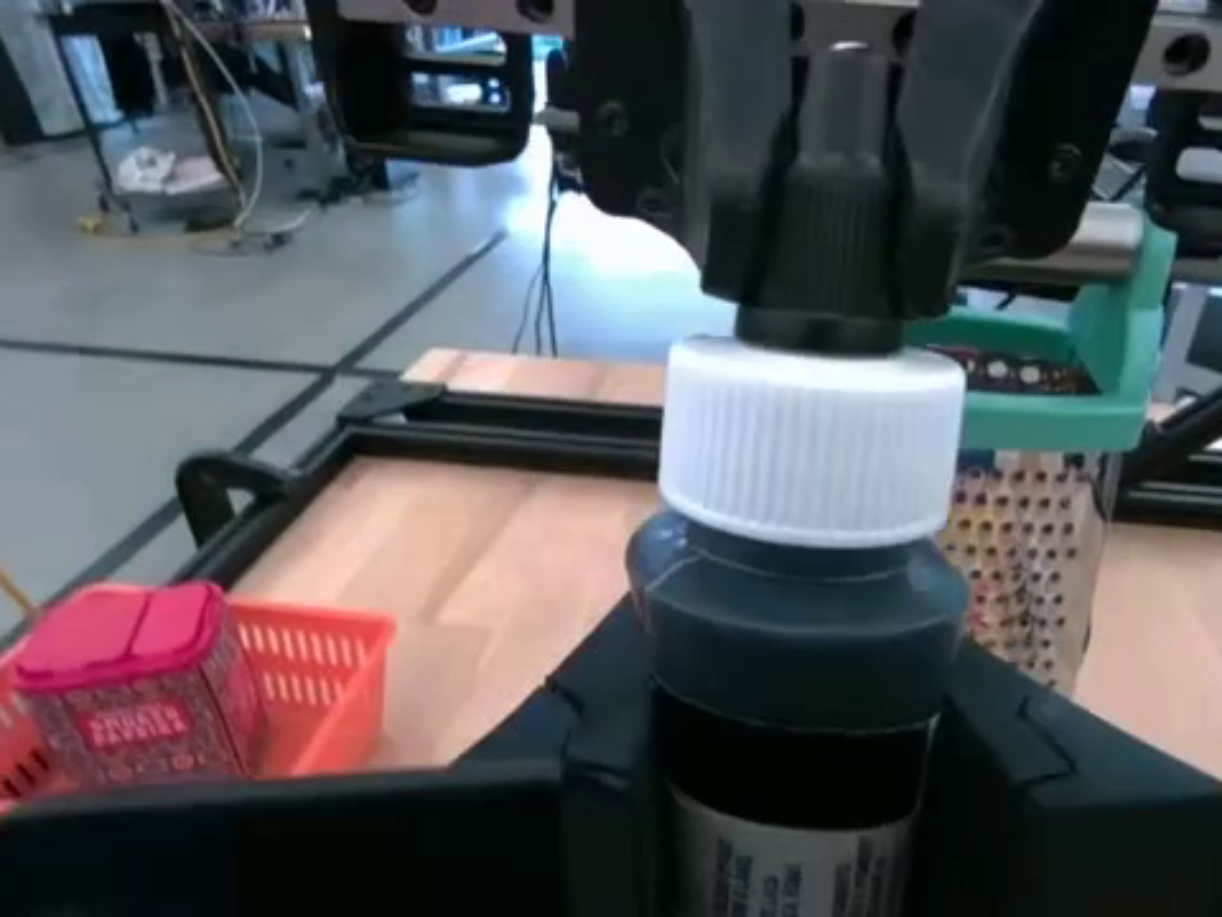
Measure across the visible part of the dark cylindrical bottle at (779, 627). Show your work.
True size ≈ 2.8 cm
Edge pixels: (645, 627), (958, 627)
Size in the image = 958 − 645 = 313 px
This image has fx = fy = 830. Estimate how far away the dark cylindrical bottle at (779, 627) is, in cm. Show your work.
Distance from the camera = focal length × true size / size in the image = 830 × 2.8 / 313 = 7.4 cm
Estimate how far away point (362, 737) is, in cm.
34.7
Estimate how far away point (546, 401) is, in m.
0.61
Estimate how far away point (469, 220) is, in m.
3.96
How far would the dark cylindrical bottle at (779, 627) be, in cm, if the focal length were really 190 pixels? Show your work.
Distance from the camera = focal length × true size / size in the image = 190 × 2.8 / 313 = 1.7 cm
